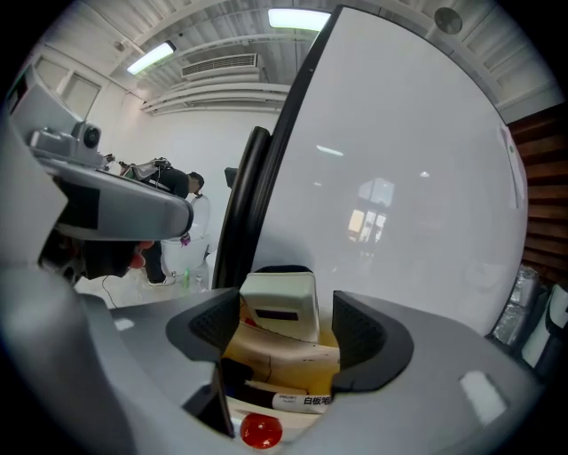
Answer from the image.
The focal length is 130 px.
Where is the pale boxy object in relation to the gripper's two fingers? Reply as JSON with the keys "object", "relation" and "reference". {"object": "pale boxy object", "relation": "between", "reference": "gripper fingers"}
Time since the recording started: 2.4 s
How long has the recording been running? The recording has been running for 2.4 seconds.
Tell me how far it is between the whiteboard seen at [398, 178] and the eraser seen at [282, 307]. Answer in millimetres. Roughly is fine. Just the number. 160
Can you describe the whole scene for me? A gripper with dark-padded fingers is in front of a large, glossy whiteboard, with a pale boxy object between the fingers and a container holding a few items below. Part of a grey robot arm is on the left, and behind it someone is standing near a white wall. Ceiling lights and pipes run overhead, and there are brown slats on the right.
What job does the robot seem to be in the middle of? Handling a whiteboard eraser
